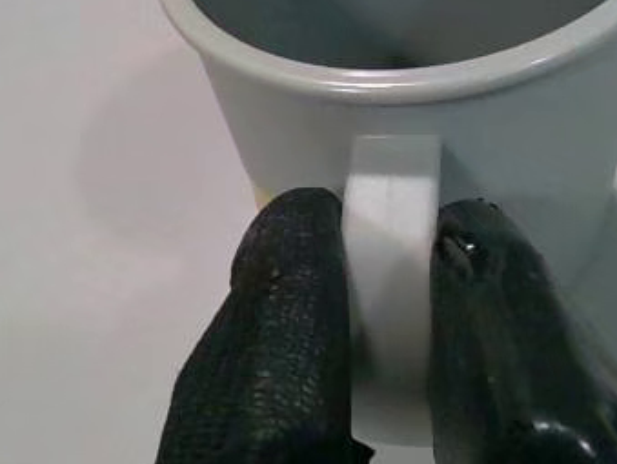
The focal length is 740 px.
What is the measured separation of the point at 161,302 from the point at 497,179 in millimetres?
118

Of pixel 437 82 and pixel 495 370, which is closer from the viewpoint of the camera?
pixel 495 370

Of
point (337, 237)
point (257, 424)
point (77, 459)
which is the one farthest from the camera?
point (77, 459)

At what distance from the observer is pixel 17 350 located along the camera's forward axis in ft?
0.664

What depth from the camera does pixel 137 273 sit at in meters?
0.205

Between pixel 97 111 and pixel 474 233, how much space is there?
0.195 m

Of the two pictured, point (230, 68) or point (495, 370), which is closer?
point (495, 370)

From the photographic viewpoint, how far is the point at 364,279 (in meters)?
0.083

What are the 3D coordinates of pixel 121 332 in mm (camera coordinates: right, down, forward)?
(-49, 26, 197)

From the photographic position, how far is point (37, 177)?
237 millimetres

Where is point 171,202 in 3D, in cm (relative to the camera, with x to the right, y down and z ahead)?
(-4.0, -0.9, 21.6)

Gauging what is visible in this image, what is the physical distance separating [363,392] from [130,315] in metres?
0.123

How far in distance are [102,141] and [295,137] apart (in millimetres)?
152

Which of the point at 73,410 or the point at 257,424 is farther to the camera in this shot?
the point at 73,410

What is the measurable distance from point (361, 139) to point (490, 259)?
0.027 m

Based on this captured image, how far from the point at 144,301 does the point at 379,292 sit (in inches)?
5.07

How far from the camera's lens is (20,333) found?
0.673 ft

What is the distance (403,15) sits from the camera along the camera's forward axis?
0.558ft

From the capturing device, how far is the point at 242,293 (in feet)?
0.235

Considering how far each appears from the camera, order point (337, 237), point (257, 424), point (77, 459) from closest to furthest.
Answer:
point (257, 424), point (337, 237), point (77, 459)

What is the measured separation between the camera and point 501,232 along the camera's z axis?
7.7 centimetres

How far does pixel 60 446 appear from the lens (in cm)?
18.3

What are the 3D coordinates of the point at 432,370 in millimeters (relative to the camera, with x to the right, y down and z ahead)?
(12, 14, 76)
